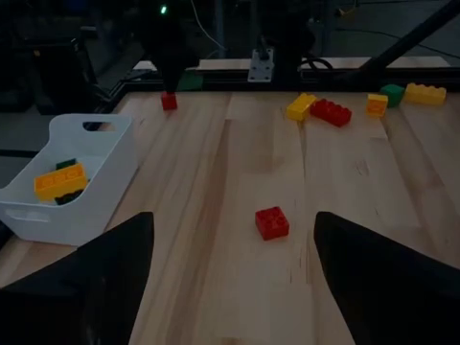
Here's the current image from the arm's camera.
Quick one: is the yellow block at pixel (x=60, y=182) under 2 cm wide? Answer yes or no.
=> no
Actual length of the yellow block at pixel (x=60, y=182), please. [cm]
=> 6.4
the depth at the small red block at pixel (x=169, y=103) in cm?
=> 64.1
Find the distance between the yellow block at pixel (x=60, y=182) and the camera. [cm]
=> 40.7
